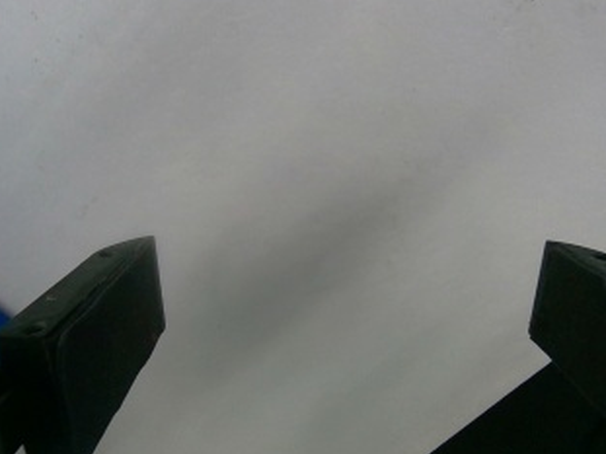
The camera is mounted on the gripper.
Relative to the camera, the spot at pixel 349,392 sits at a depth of 16.9 centimeters.
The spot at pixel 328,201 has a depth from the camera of 15.0 centimeters.
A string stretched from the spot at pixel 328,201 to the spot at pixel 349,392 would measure 7.8 centimeters.
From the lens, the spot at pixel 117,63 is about 13.7 centimeters away.
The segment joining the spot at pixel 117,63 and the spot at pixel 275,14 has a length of 5.3 centimeters.
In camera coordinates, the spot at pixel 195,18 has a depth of 13.4 centimeters.
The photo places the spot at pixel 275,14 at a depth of 13.4 centimeters.
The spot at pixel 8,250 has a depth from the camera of 15.1 centimeters.
